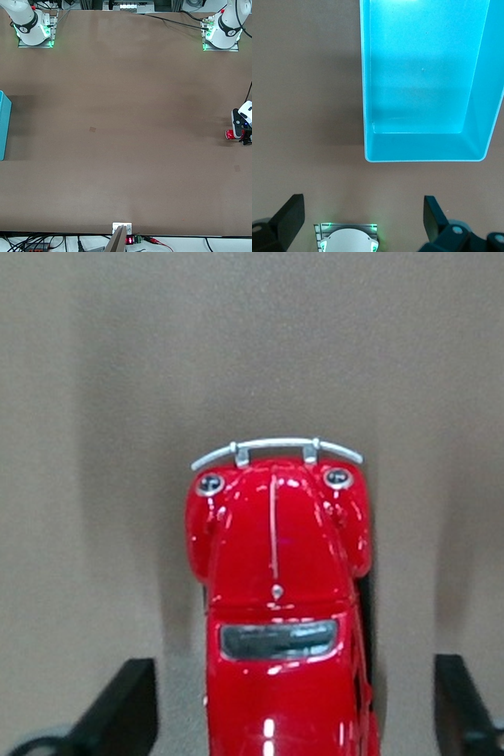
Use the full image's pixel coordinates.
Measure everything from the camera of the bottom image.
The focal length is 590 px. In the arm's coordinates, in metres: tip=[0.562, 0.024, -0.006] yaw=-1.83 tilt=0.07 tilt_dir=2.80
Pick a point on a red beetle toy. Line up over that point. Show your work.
Red beetle toy: pixel (281, 603)
Going straight down, the gripper lands at: (297, 678)
Error right in the image ≈ -0.001 m
Error up in the image ≈ 0.033 m
Image right, in the arm's axes = (cos(yaw), sin(yaw)) = (cos(-1.83), sin(-1.83)) = (-0.256, -0.967)
Image up, in the arm's axes = (-sin(yaw), cos(yaw)) = (0.967, -0.256)
Move = error right × image right + error up × image up = -0.001 × (-0.256, -0.967) + 0.033 × (0.967, -0.256) = (0.032, -0.007) m
New position = tip + move = (0.562, 0.024) + (0.032, -0.007) = (0.594, 0.017) m
Length of the move = √(0.032² + (-0.007)²) = 0.033 m
Lined up already (within 0.02 m)? 0.033 ≥ 0.02, so no
